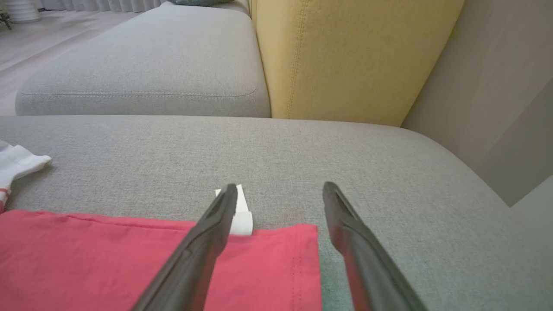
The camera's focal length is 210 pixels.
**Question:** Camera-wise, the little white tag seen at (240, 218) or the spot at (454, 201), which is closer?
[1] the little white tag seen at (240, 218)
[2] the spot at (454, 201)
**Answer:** 1

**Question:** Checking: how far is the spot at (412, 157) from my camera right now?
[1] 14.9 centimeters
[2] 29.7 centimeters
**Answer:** 2

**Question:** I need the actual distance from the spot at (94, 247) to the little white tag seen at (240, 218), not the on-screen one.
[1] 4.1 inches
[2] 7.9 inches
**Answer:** 1

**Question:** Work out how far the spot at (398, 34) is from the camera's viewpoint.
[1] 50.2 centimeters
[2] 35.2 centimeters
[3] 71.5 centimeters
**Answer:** 2

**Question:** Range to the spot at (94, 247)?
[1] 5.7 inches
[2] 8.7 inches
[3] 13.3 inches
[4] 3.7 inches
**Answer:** 1

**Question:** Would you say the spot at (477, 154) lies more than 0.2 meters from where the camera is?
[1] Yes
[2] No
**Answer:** 1

